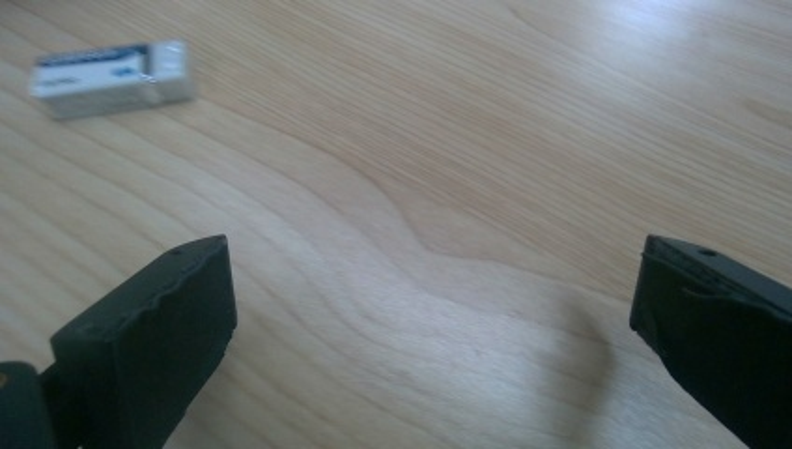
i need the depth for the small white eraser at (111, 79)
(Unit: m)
0.124 meters
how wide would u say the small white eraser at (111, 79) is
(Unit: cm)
1.9 centimeters
